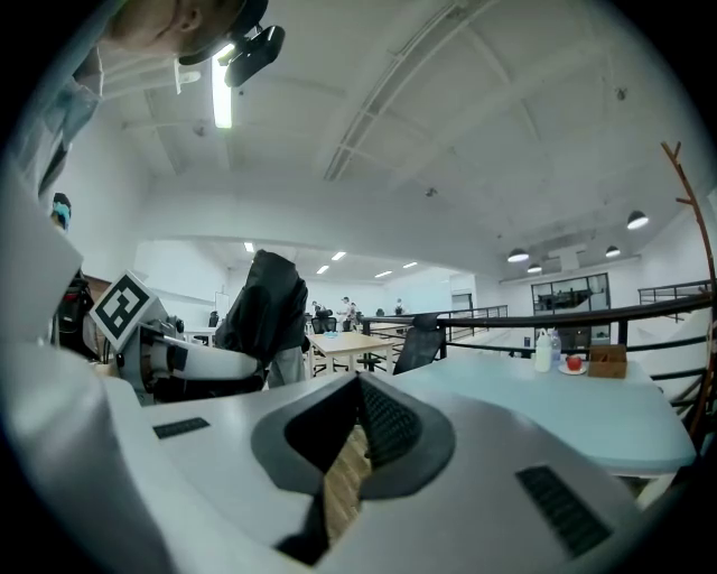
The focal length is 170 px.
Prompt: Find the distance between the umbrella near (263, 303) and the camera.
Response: 14.9cm.

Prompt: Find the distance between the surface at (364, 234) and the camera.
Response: 291.0cm.

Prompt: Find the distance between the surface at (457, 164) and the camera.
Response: 236.0cm.

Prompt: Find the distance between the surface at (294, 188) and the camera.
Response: 239.1cm.

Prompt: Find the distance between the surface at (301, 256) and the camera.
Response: 552.5cm.

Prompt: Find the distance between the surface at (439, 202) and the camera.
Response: 339.7cm.

